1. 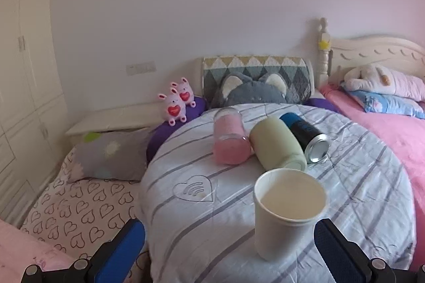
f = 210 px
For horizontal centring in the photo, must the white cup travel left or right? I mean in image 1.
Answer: left
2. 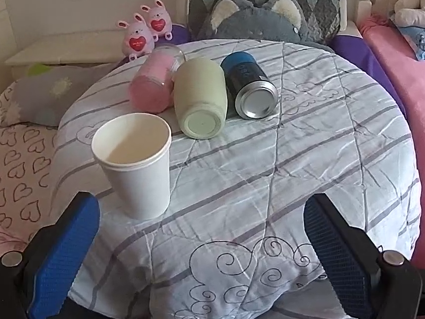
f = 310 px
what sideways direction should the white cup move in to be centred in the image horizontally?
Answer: right
